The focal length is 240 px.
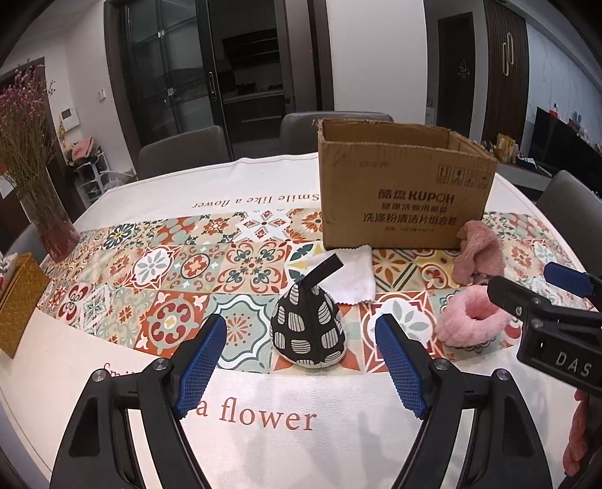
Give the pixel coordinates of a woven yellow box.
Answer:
(15, 305)

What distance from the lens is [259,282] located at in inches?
11.76

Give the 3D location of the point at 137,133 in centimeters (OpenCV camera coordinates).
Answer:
(-130.9, -90.7, 141.4)

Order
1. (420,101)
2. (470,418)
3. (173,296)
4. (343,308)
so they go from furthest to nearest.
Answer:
(420,101) → (173,296) → (343,308) → (470,418)

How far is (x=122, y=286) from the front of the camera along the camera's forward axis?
12.13 inches

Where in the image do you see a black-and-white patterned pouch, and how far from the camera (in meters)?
[308, 332], 0.186 meters

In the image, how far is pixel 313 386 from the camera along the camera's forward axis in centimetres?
19.2

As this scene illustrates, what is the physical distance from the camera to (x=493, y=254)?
9.33 inches

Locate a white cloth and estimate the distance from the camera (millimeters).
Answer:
(355, 274), 283 millimeters

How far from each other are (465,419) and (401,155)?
28.2 centimetres

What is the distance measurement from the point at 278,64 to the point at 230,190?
337.8 cm

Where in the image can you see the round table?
[265,420]

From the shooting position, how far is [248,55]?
2.62m

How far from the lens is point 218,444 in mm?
147

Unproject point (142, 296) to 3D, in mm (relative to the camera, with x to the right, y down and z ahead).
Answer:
(-237, 76, 290)

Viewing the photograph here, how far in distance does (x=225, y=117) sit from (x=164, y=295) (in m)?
1.49

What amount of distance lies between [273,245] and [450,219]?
0.840ft

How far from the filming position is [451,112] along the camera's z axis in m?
2.36

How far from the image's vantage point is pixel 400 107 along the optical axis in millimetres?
1194

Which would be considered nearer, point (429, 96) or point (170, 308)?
point (170, 308)

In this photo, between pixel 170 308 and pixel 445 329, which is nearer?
pixel 445 329
